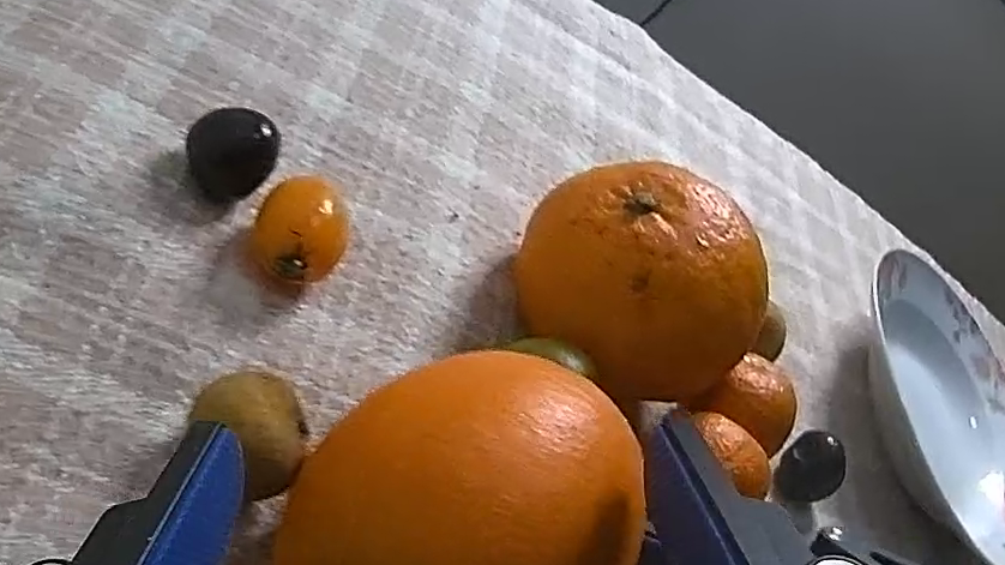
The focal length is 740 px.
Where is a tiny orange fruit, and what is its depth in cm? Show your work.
Position in the image: (300, 227)
Endpoints: (257, 274), (337, 194)
Apparent size = √((337 - 257)² + (274 - 194)²) = 113 px
True size ≈ 2.7 cm
Depth = focal length · true size / apparent size = 740 · 2.7 / 113 = 17.7 cm
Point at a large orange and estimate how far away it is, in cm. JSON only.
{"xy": [462, 522], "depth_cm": 10.6}
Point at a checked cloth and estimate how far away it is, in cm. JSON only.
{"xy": [78, 65], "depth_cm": 18.3}
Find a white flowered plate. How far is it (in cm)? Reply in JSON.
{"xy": [942, 403], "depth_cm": 32.7}
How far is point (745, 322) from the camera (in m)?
0.191
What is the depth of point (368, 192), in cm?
21.2
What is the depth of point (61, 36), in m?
0.185
